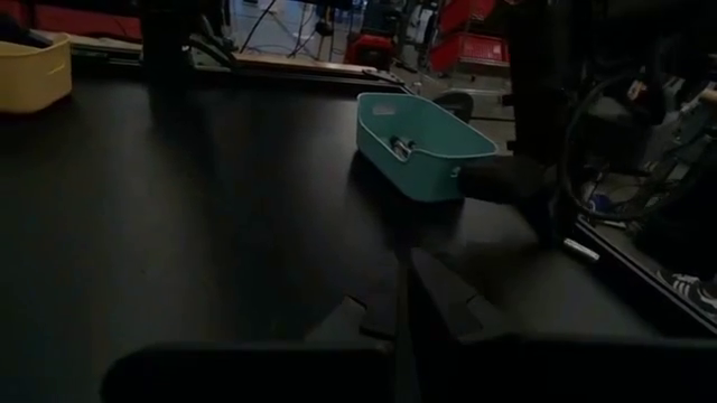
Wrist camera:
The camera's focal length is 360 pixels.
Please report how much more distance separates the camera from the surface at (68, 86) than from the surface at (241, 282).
150 millimetres.
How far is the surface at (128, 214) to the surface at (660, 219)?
2533 millimetres.
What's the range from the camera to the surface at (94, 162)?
309 millimetres.
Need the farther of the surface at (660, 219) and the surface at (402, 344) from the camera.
The surface at (660, 219).
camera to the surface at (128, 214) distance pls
267 millimetres.
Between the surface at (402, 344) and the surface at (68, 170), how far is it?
294 millimetres.
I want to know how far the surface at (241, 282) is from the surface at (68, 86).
330 millimetres.
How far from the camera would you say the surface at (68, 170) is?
294 millimetres.
